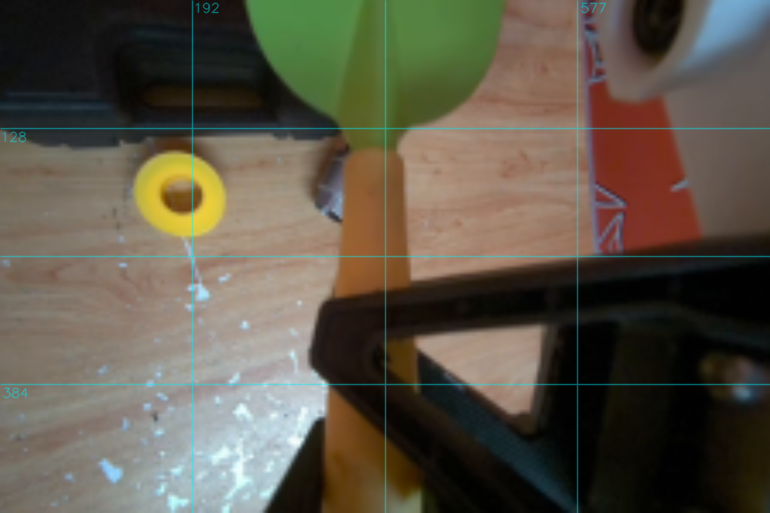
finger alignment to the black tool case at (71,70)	Left: 165mm, then up: 101mm.
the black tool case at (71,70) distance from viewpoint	168mm.
